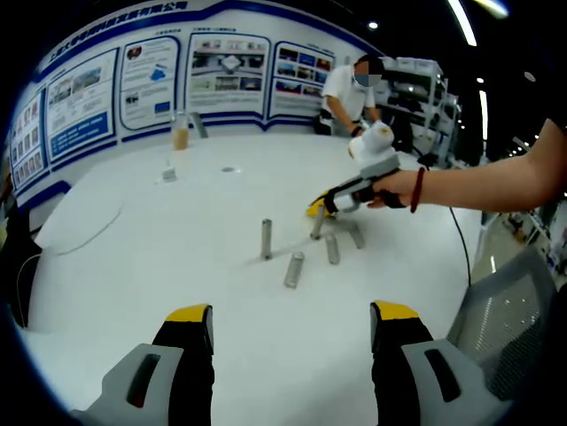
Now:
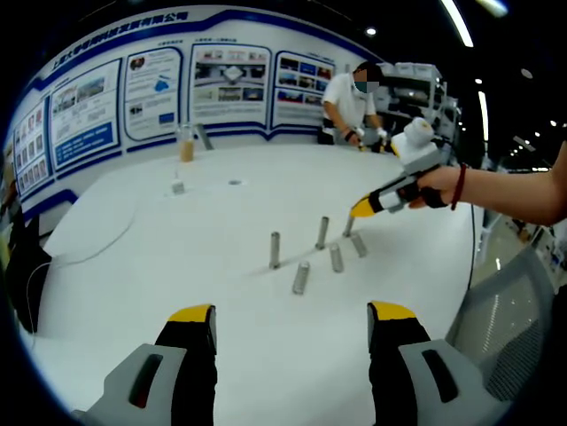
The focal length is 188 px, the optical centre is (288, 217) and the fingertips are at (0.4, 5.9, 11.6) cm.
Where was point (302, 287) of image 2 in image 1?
[296, 280]
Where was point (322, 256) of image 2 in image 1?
[318, 247]
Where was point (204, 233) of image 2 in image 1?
[193, 222]
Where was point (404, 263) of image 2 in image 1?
[403, 257]
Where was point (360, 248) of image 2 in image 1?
[357, 240]
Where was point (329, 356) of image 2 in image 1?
[324, 355]
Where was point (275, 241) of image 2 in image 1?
[267, 230]
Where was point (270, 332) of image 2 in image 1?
[261, 329]
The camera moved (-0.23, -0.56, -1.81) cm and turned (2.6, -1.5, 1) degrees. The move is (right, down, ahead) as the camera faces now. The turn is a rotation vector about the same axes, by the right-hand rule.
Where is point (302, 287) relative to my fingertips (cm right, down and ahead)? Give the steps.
Match in image 1: (296, 280)
Lens distortion: small
Corrected for the turn = (296, 280) rotated by (-2.6, 1.5, -1) degrees = (302, 290)
Disparity in y = 290 - 287 = 3 px, too small to triangulate
Estimated depth ≈ 23.6 cm
Right of the camera ≈ 1.9 cm
Down from the camera ≈ 9.3 cm
From the fingertips = (right, down, depth) - fingertips = (1.9, 9.3, 23.6) - (0.4, 5.9, 11.6) = (1.5, 3.4, 12.0) cm
Would closing now pinch that exact spot? no
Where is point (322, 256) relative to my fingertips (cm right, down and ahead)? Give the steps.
Match in image 1: (318, 247)
Lens distortion: small
Corrected for the turn = (318, 247) rotated by (-2.6, 1.5, -1) degrees = (324, 255)
Disparity in x = 324 - 322 = 2 px, too small to triangulate
Estimated depth ≈ 29.6 cm
Right of the camera ≈ 5.6 cm
Down from the camera ≈ 6.4 cm
From the fingertips = (right, down, depth) - fingertips = (5.6, 6.4, 29.6) - (0.4, 5.9, 11.6) = (5.2, 0.5, 18.0) cm
Would closing now pinch that exact spot? no
